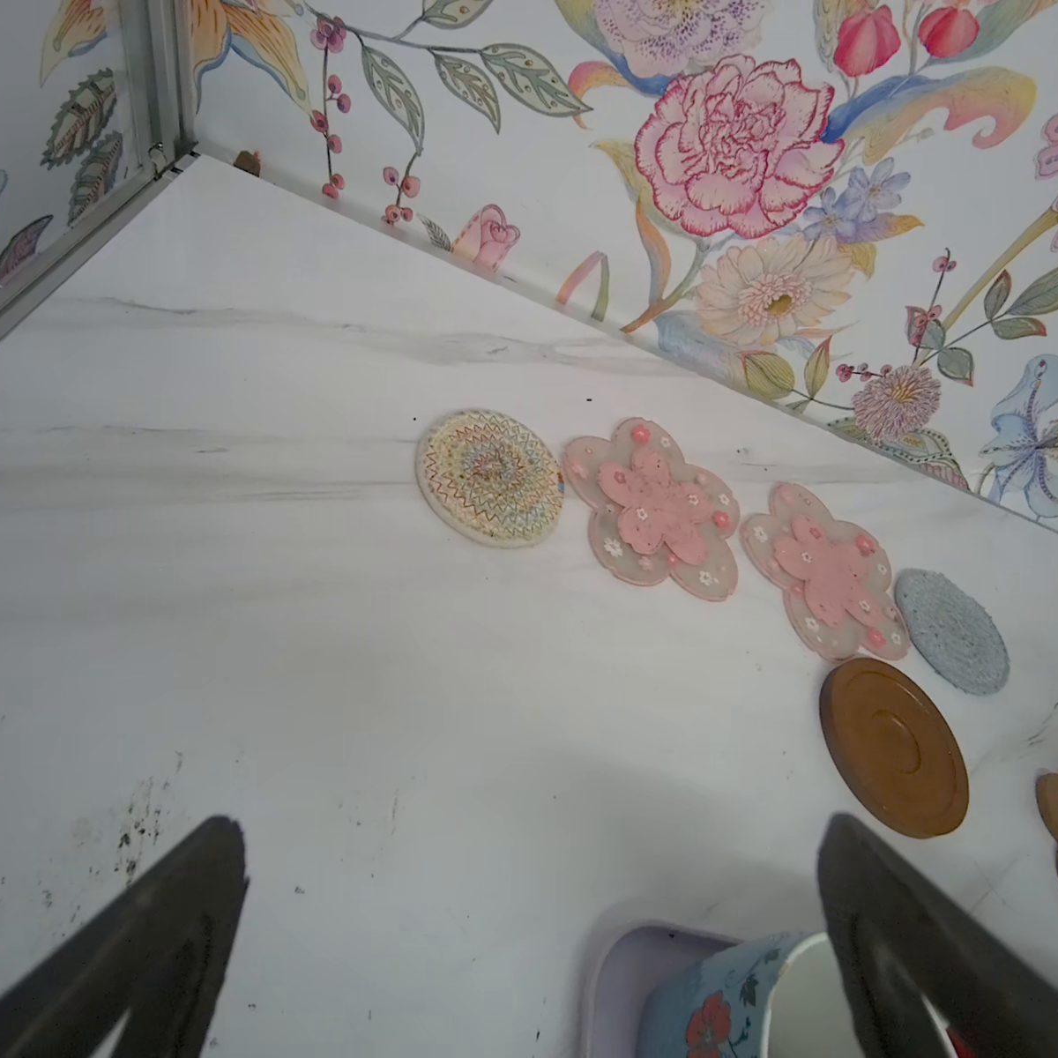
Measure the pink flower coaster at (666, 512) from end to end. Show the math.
True size: about 14.2 cm
Edge pixels: (625, 420), (689, 591)
Apparent size = sqrt((689 - 625)^2 + (591 - 420)^2) = 183 px
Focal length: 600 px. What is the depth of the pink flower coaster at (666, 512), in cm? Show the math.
Distance = focal length * true size / apparent size = 600 * 14.2 / 183 = 46.6 cm
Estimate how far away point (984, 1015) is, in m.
0.06
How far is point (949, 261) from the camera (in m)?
0.53
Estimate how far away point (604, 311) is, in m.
0.59
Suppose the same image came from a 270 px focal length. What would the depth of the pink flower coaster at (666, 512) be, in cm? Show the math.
Distance = focal length * true size / apparent size = 270 * 14.2 / 183 = 21.0 cm
